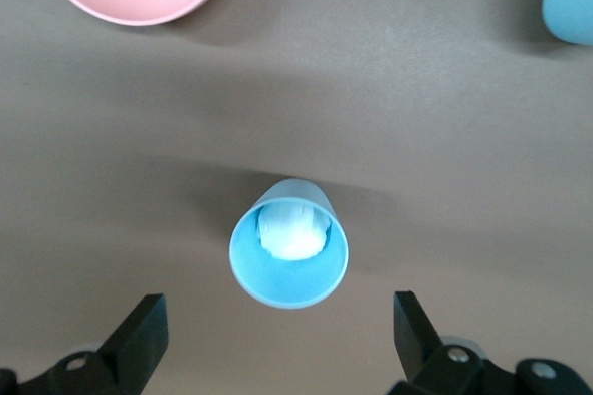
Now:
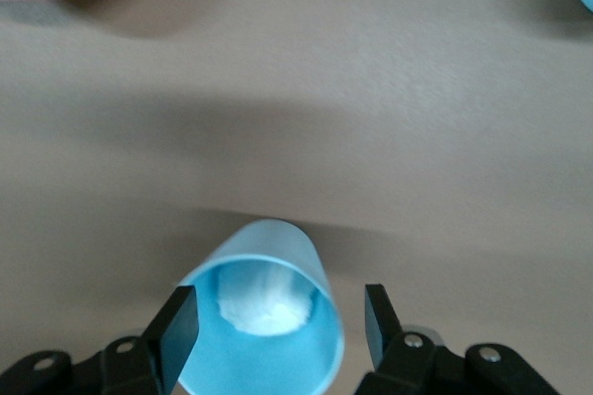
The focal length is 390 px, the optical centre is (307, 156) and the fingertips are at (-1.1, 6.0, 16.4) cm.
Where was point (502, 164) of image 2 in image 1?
[482, 148]
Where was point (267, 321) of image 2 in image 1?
[295, 249]
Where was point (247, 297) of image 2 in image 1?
[281, 231]
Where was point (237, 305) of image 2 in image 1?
[274, 237]
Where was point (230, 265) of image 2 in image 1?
[270, 207]
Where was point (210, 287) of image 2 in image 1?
[254, 225]
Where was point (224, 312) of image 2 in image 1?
[264, 242]
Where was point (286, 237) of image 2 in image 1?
[313, 191]
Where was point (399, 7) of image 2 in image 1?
[410, 26]
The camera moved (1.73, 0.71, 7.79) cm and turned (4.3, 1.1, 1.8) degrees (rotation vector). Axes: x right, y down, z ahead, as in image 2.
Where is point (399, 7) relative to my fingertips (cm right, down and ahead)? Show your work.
In image 1: (410, 26)
Lens distortion: small
Corrected for the turn = (410, 26) rotated by (-4.3, -1.1, -1.8) degrees = (396, 55)
Parallax in y = 55 - 7 = 48 px
Pixels from centre = 55 - 156 = -101 px
Depth = (focal length × move down - pixels from centre × move ahead) / parallax = (390 × 0.71 - (-101) × 7.79) / 48 = (276.9 - (-786.79)) / 48 = 1063.69 / 48 = 22.2 cm
Right of the camera = (x - centre x) × depth / focal length = (399 - 307) × 22.2 / 390 = 5.2 cm
Down from the camera = (y - centre y) × depth / focal length = (7 - 156) × 22.2 / 390 = -8.5 cm
From the fingertips = (right, down, depth) - fingertips = (5.2, -8.5, 22.2) - (-1.1, 6.0, 16.4) = (6.3, -14.5, 5.8) cm
Is that point where the fingertips would close? no
